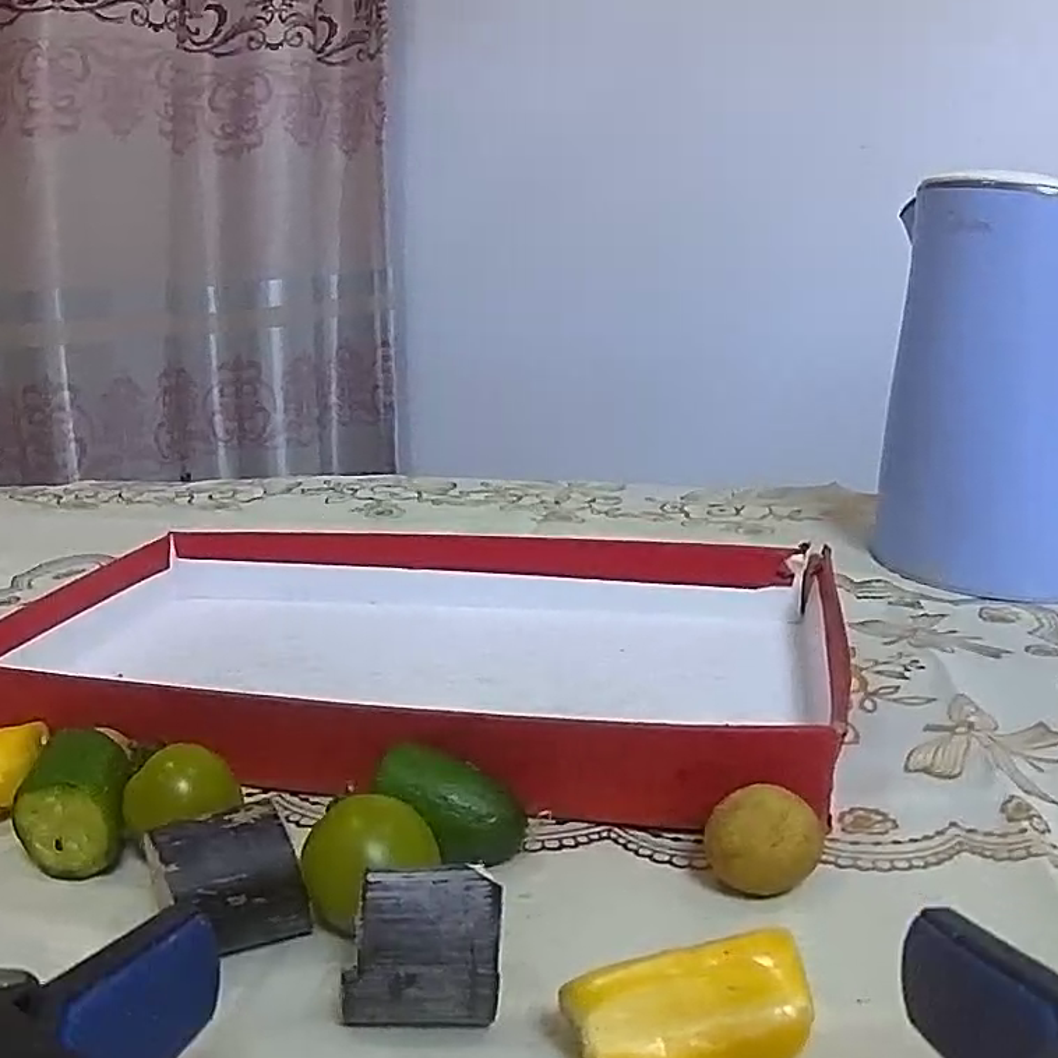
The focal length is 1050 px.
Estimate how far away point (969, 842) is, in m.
0.29
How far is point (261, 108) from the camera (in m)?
1.23
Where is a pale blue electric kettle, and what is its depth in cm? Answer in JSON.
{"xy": [1014, 472], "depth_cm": 50.4}
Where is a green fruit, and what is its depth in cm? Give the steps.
Location: (471, 813)
Opposite edges: (397, 746), (510, 858)
Span in pixels = sqrt((510 - 397)^2 + (858 - 746)^2) = 159 px
Physical span: about 4.3 cm
Depth = focal length * physical span / span in pixels = 1050 * 4.3 / 159 = 28.4 cm
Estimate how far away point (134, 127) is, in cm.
105.6
